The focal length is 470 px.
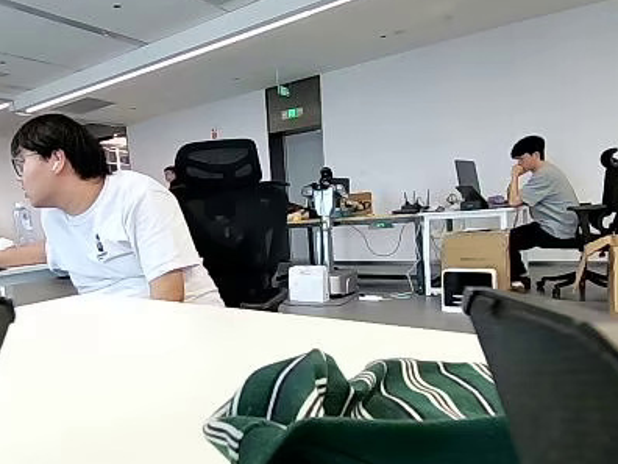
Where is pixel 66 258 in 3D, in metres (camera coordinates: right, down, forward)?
(-0.618, 0.068, 1.147)

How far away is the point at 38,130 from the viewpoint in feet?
3.477

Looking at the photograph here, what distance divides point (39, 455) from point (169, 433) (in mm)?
87

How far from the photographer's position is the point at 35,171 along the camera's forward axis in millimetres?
1051

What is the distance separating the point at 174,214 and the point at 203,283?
0.601 ft

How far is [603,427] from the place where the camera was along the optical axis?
6.5cm

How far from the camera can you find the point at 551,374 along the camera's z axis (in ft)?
0.243

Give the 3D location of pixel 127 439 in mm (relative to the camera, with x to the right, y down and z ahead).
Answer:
(-127, 145, 315)

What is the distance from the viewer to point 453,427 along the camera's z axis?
0.557 feet

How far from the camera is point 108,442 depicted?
311 millimetres

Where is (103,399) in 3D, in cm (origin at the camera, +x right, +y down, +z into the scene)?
(-17.6, 14.4, 38.6)

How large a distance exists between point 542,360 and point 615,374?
0.047 ft

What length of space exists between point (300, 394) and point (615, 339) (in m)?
0.187

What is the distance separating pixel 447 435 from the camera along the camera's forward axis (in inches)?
6.66

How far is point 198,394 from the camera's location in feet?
1.267

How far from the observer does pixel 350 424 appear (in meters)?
0.170

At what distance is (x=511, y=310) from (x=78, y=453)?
31.4cm
